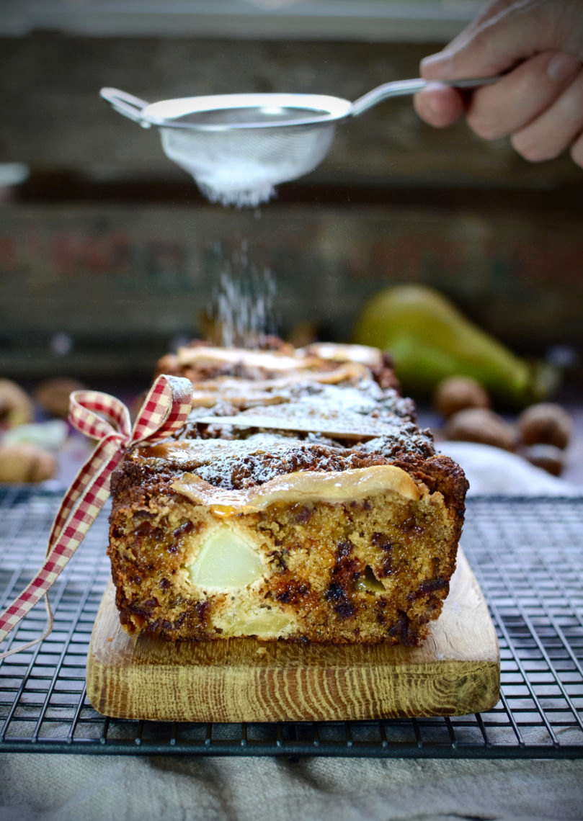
- the walnut at (481, 428) depth estimate: 60.7 cm
- width of the loaf cake at (286, 505) in scene: 10.8 cm
- true length of the walnut at (481, 428): 3.4 cm
- the sieve handle at (410, 90) distance to camera: 44.1 cm
- farther item, the wooden cutting board vs the fine mesh sieve: The fine mesh sieve
- the loaf cake at (286, 505) distance to camera: 36.0 cm
